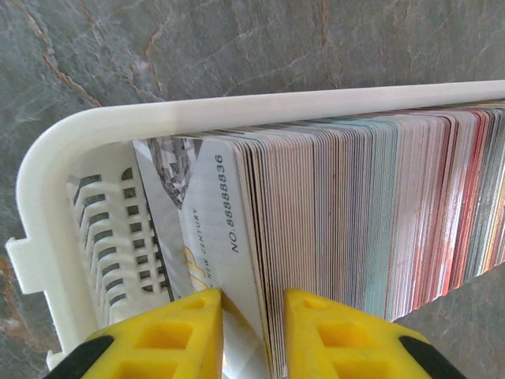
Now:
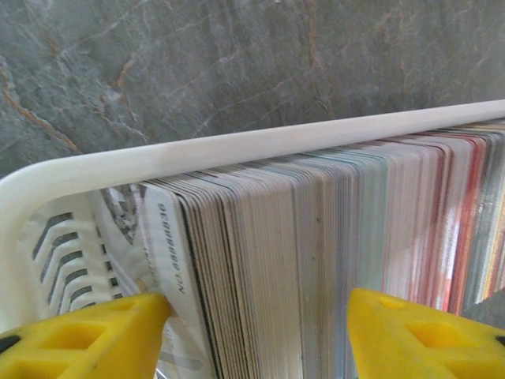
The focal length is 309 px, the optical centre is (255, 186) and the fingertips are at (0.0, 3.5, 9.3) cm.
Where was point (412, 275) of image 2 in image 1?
[418, 239]
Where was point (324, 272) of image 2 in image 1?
[339, 227]
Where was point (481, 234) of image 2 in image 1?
[483, 206]
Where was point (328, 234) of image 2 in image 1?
[343, 190]
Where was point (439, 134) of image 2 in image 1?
[445, 109]
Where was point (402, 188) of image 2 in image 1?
[411, 152]
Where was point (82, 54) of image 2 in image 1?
[115, 24]
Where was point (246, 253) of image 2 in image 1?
[270, 202]
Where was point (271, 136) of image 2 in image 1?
[295, 99]
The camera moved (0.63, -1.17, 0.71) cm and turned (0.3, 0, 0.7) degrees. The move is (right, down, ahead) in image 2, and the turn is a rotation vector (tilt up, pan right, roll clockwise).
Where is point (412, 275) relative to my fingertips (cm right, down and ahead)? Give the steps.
Match in image 1: (418, 239)
Lens distortion: small
Without the rotation = (418, 239) rotated by (-0.3, 0, -0.7) degrees = (419, 239)
Parallax in y = 239 - 275 = -36 px
Pixels from centre = 239 - 186 = 53 px
Depth = (focal length · move down - pixels from centre · move ahead) / parallax = (309 · (-1.17) - 53 · 0.71) / (-36) = (-361.53 - 37.63) / (-36) = -399.16 / (-36) = 11.1 cm
Right of the camera = (x - centre x) · depth / focal length = (412 - 255) · 11.1 / 309 = 5.6 cm
Down from the camera = (y - centre y) · depth / focal length = (275 - 186) · 11.1 / 309 = 3.2 cm
Offset = (right, down, depth) - fingertips = (5.6, 3.2, 11.1) - (0.0, 3.5, 9.3) = (5.6, -0.3, 1.8) cm
Between the fingers? no
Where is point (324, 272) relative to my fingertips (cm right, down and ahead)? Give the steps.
Match in image 1: (339, 227)
Lens distortion: small
Without the rotation = (339, 227) rotated by (-0.3, 0, -0.7) degrees = (340, 228)
Parallax in y = 228 - 272 = -44 px
Pixels from centre = 228 - 186 = 42 px
Depth = (focal length · move down - pixels from centre · move ahead) / parallax = (309 · (-1.17) - 42 · 0.71) / (-44) = (-361.53 - 29.82) / (-44) = -391.35 / (-44) = 8.9 cm
Right of the camera = (x - centre x) · depth / focal length = (324 - 255) · 8.9 / 309 = 2.0 cm
Down from the camera = (y - centre y) · depth / focal length = (272 - 186) · 8.9 / 309 = 2.5 cm
Offset = (right, down, depth) - fingertips = (2.0, 2.5, 8.9) - (0.0, 3.5, 9.3) = (2.0, -1.0, -0.4) cm
Between the fingers? maybe
